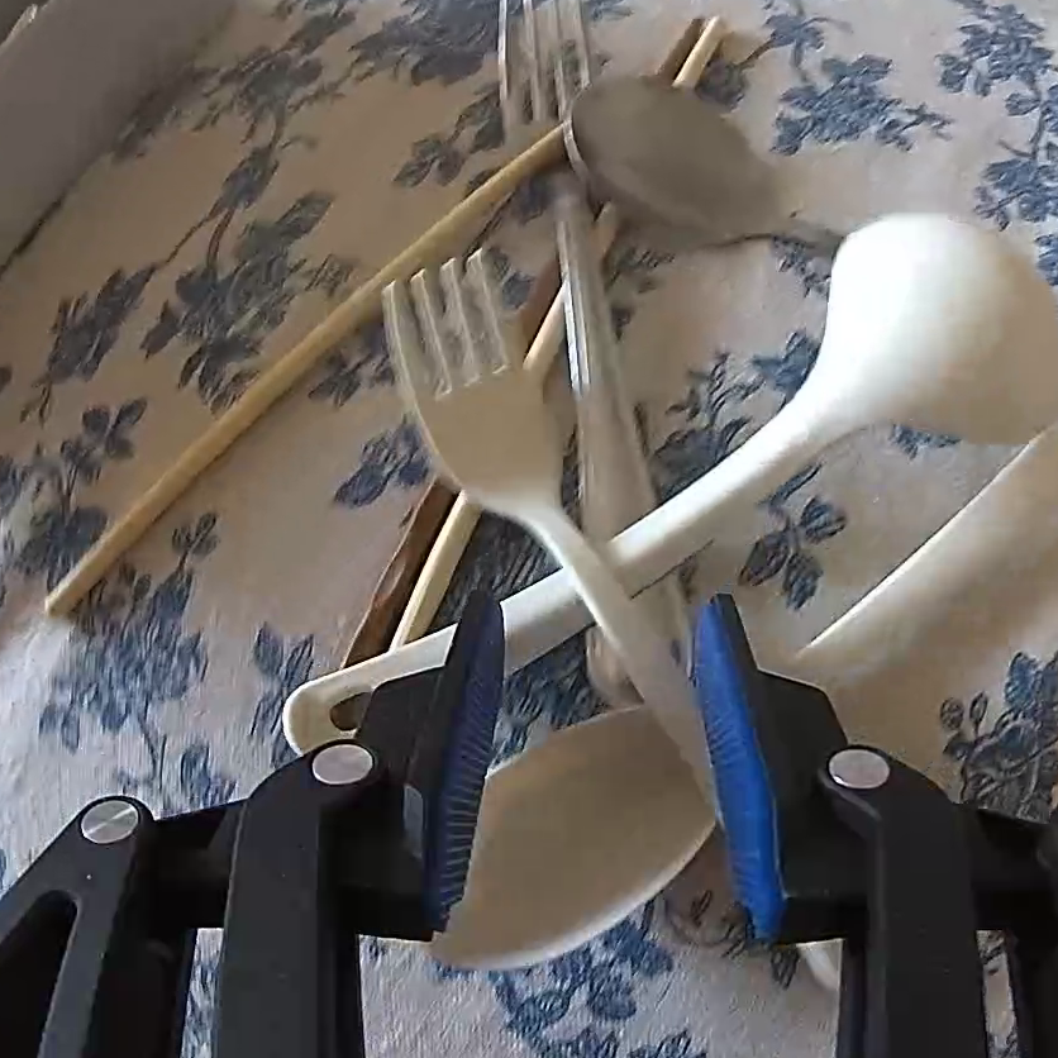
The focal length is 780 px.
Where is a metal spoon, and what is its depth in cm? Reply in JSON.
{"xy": [649, 147], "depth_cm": 17.5}
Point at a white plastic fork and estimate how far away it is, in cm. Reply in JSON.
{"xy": [473, 399], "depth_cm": 15.2}
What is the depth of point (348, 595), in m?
0.140
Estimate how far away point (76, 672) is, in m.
0.132
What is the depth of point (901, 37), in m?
0.209
